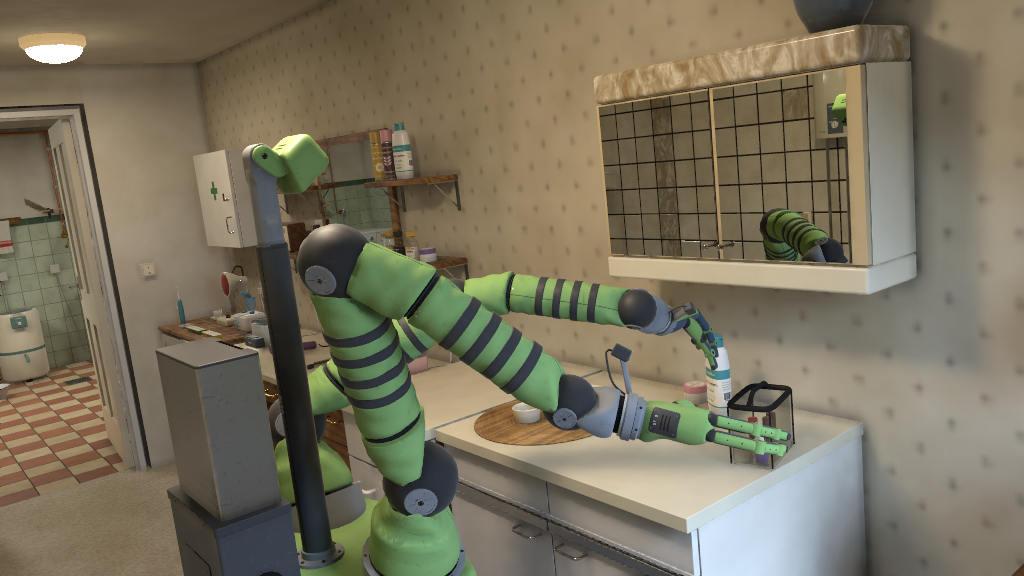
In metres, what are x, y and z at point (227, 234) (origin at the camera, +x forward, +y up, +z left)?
(4.328, 0.282, 1.497)

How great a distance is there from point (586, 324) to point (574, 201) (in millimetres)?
380

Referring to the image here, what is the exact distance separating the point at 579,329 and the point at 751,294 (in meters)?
0.660

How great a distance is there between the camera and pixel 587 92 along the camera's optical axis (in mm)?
2349

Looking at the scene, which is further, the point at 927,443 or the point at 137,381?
the point at 137,381

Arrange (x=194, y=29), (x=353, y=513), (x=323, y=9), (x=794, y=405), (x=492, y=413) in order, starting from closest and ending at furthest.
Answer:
1. (x=353, y=513)
2. (x=794, y=405)
3. (x=492, y=413)
4. (x=323, y=9)
5. (x=194, y=29)

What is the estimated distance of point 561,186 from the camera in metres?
2.508

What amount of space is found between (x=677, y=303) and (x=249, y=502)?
1320mm

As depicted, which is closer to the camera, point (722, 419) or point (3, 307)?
point (722, 419)

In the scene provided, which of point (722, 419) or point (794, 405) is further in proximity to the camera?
point (794, 405)

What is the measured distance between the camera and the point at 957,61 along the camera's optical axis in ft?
5.162

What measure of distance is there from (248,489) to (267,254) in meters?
0.375

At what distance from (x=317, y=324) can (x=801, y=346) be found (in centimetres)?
269.6

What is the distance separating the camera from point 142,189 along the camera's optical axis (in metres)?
4.572

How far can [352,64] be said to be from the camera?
10.987 feet

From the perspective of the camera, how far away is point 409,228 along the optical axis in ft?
10.629

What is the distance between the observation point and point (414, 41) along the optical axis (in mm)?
2975

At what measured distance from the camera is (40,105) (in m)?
4.254

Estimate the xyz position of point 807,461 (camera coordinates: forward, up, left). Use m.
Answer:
(1.731, -0.365, -0.622)

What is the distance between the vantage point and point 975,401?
1665mm

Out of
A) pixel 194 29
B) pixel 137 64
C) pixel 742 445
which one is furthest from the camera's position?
pixel 137 64

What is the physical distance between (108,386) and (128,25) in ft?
7.777

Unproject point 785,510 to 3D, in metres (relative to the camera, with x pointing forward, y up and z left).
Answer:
(1.699, -0.460, -0.565)
